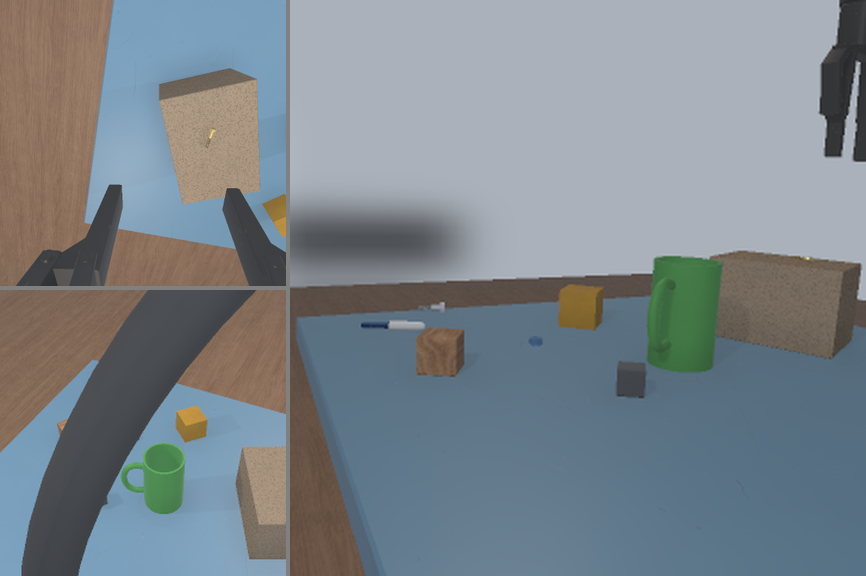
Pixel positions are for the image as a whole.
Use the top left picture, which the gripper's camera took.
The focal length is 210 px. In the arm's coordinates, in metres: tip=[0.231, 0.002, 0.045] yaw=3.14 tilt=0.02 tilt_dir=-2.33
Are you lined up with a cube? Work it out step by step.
Cube: pixel (284, 215)
Spot straight below the gripper: (167, 125)
Gap right in the picture: about 0.213 m
Gap up in the picture: about -0.180 m
Picture right, in the arm's axes = (cos(yaw), sin(yaw)) = (cos(3.14), sin(3.14)) = (-1.000, 0.002)
Picture up, in the arm's axes = (-sin(yaw), cos(yaw)) = (-0.002, -1.000)
Move = gap right * picture right + gap up * picture up = 0.213 * (-1.000, 0.002) + (-0.180) * (-0.002, -1.000) = (-0.213, 0.180) m
Goal = tip + move = (0.231, 0.002) + (-0.213, 0.180) = (0.018, 0.182) m
Length of the move = sqrt((-0.213)^2 + 0.180^2) = 0.279 m
Lined up (within 0.02 m)? 0.279 >= 0.02, so no
